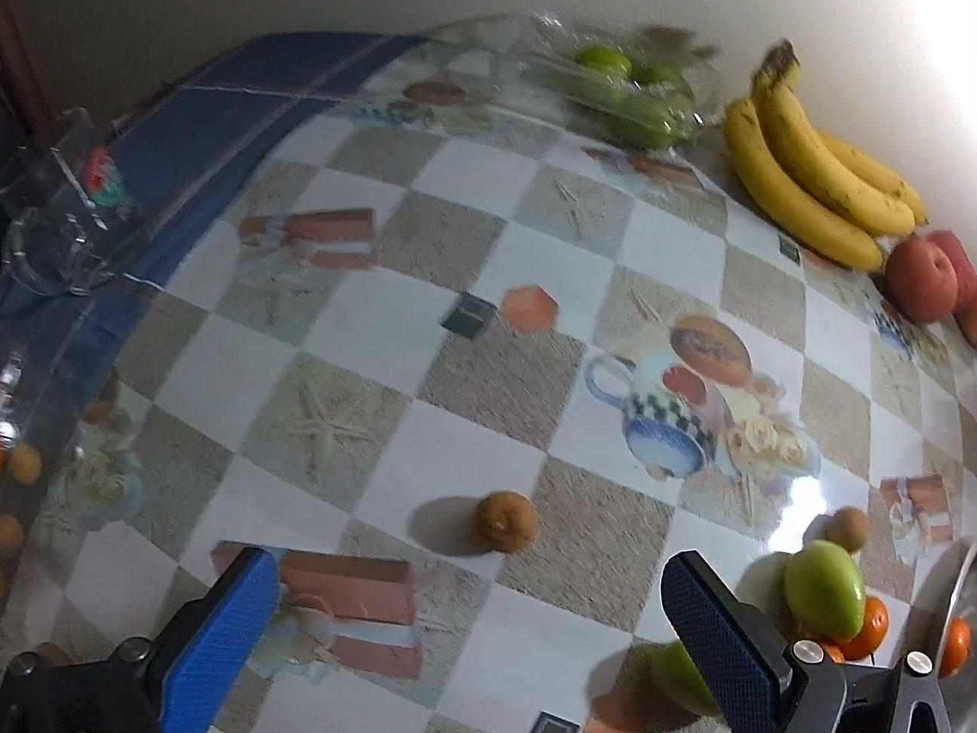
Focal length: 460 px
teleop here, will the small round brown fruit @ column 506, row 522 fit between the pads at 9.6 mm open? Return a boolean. False
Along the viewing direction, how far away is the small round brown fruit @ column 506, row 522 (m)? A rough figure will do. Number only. 0.17
